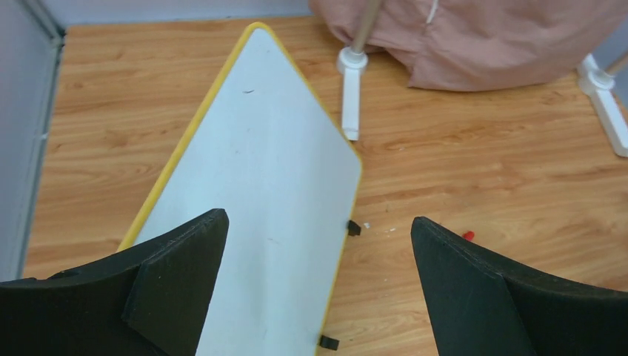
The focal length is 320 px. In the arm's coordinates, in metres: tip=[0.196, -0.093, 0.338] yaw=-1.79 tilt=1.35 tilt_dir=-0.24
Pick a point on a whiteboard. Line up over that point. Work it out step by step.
Whiteboard: pixel (260, 170)
Where the gripper would land: (298, 295)
Offset right in the image: about -0.047 m
Offset up in the image: about 0.103 m
Image right, in the arm's axes = (cos(yaw), sin(yaw)) = (cos(-1.79), sin(-1.79)) = (-0.217, -0.976)
Image up, in the arm's axes = (-sin(yaw), cos(yaw)) = (0.976, -0.217)
Move = offset right * image right + offset up * image up = -0.047 * (-0.217, -0.976) + 0.103 * (0.976, -0.217) = (0.111, 0.024) m
Target = tip + move = (0.196, -0.093) + (0.111, 0.024) = (0.307, -0.069) m
Length of the move = sqrt(0.111^2 + 0.024^2) = 0.114 m
Lined up to begin with (within 0.02 m)? 0.114 >= 0.02, so no
